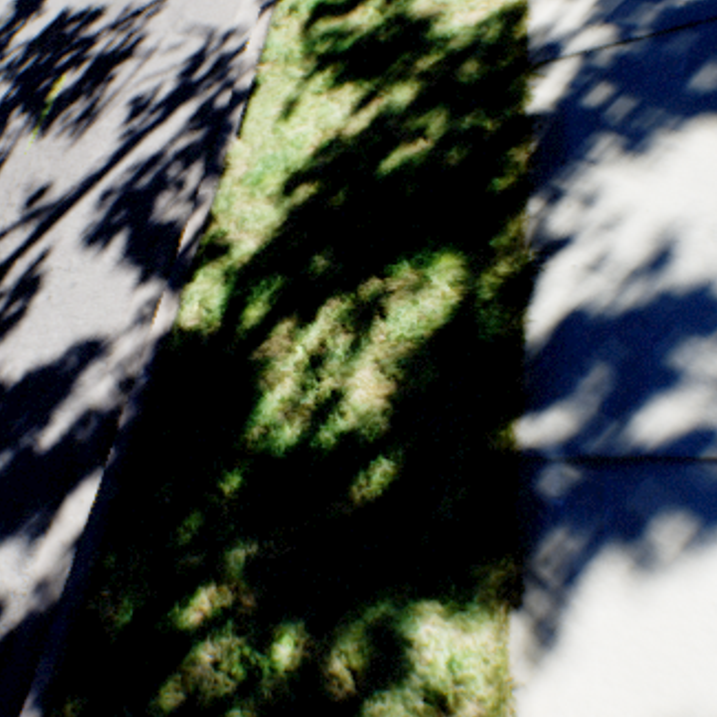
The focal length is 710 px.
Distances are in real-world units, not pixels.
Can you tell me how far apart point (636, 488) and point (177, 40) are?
534cm

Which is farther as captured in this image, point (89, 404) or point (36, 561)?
point (89, 404)

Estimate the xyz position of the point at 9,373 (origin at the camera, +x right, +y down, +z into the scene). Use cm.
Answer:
(-233, 10, 453)

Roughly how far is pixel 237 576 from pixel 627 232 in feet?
7.19

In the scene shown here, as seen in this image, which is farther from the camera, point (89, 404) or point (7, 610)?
point (89, 404)

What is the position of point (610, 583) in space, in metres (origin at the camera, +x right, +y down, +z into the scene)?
(0.81, 0.72, 2.46)

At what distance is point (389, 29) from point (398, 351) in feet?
8.09

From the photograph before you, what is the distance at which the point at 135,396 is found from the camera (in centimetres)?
378

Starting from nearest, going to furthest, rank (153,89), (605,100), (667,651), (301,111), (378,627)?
(667,651) < (378,627) < (605,100) < (301,111) < (153,89)

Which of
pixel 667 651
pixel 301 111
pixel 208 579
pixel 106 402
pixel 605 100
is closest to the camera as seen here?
pixel 667 651

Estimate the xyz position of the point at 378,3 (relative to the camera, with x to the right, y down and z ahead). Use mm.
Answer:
(128, -2446, 4703)

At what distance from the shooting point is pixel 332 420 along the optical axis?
126 inches

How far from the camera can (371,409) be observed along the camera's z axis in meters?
3.14

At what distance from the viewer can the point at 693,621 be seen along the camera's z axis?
2.32 metres

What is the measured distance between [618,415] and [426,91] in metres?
2.27

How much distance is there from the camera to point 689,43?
11.3ft

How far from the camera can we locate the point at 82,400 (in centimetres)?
411

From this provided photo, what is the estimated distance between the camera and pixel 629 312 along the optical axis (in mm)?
2890

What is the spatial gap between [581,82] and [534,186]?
26.7 inches

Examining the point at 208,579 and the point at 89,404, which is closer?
the point at 208,579

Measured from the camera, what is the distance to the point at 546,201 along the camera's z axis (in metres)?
3.32

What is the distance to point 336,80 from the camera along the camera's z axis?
446cm

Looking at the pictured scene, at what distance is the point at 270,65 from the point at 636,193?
9.46 ft
